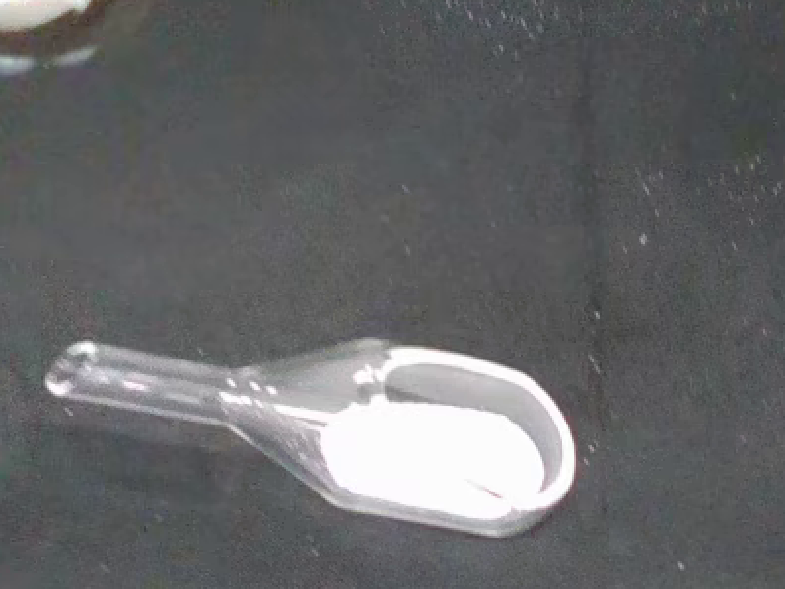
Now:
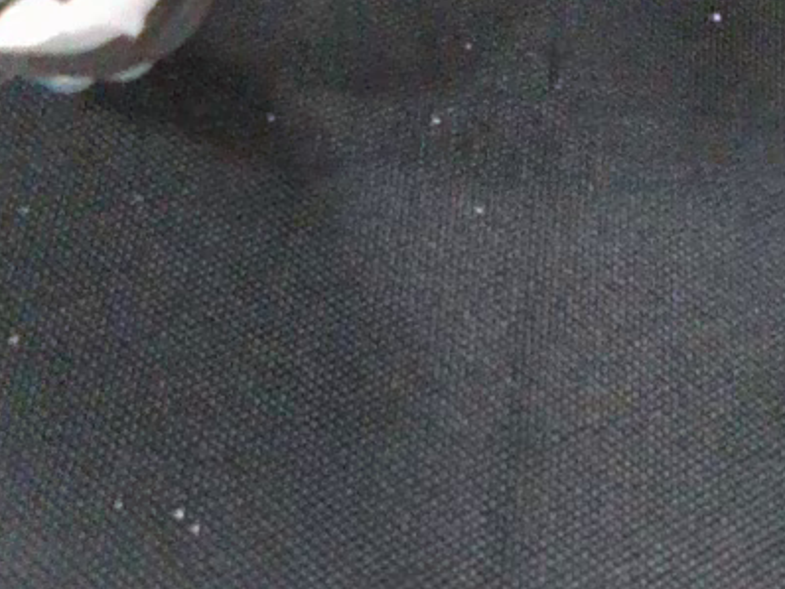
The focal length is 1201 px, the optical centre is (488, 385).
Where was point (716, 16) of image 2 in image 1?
[681, 567]
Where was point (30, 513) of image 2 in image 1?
out of view
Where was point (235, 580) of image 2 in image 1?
out of view
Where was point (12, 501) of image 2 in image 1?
out of view
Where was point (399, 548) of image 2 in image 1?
out of view
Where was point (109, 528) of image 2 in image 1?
out of view
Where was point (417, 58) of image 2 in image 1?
out of view
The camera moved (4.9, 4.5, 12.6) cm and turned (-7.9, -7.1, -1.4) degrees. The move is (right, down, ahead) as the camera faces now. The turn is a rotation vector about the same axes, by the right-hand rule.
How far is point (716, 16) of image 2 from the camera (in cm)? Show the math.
Match in image 1: (681, 567)
Lens distortion: small
Corrected for the turn = (681, 567) rotated by (7.9, 7.1, 1.4) degrees = (832, 409)
Parallax in y = 409 - 16 = 393 px
Pixels from centre = 409 - 385 = 24 px
Depth = (focal length * move down - pixels from centre * move ahead) / parallax = (1201 * 4.5 - 24 * 12.6) / 393 = (5404.5 - 302.4) / 393 = 5102.1 / 393 = 13.0 cm
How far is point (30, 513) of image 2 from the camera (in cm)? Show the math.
Match in image 1: out of view, so can't triangulate
Depth: about 9.8 cm
